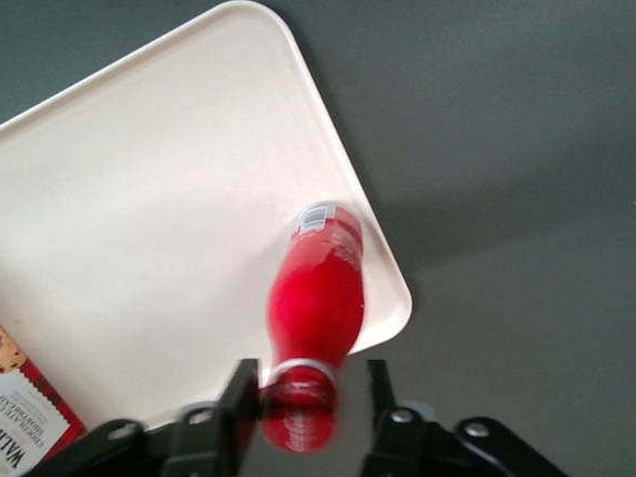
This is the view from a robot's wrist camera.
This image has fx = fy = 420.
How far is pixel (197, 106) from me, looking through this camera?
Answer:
11.5 in.
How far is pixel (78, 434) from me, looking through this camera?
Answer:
14.3 in.
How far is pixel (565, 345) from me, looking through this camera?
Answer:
13.6 in.
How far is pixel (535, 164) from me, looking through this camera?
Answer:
11.7 in.
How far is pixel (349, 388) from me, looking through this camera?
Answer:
14.4 in.
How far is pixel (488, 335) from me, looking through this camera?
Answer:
13.6 in.
